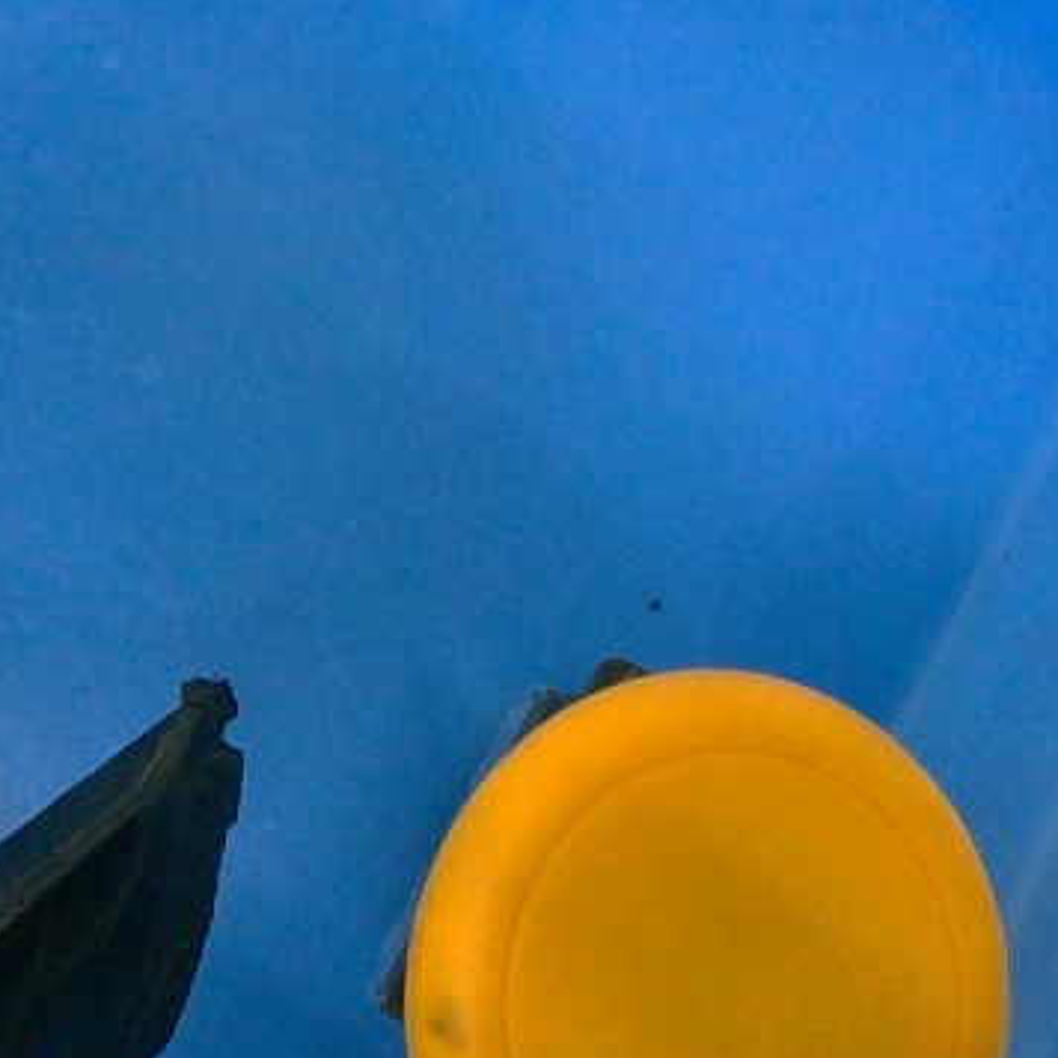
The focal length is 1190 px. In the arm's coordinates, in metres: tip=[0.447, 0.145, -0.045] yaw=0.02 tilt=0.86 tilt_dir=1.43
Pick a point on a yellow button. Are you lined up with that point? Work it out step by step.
Yellow button: at (708, 922)
Going straight down, the gripper lands at: (719, 748)
Offset right in the picture ≈ -0.008 m
Offset up in the picture ≈ -0.014 m
Picture right, in the arm's axes = (cos(yaw), sin(yaw)) = (cos(0.02), sin(0.02)) = (1.000, 0.020)
Picture up, in the arm's axes = (-sin(yaw), cos(yaw)) = (-0.020, 1.000)
Move = offset right × picture right + offset up × picture up = -0.008 × (1.000, 0.020) + (-0.014) × (-0.020, 1.000) = (-0.008, -0.014) m
Target = tip + move = (0.447, 0.145) + (-0.008, -0.014) = (0.439, 0.131) m
Length of the move = √((-0.008)² + (-0.014)²) = 0.016 m
Lined up (within 0.02 m)? 0.016 < 0.02, so yes
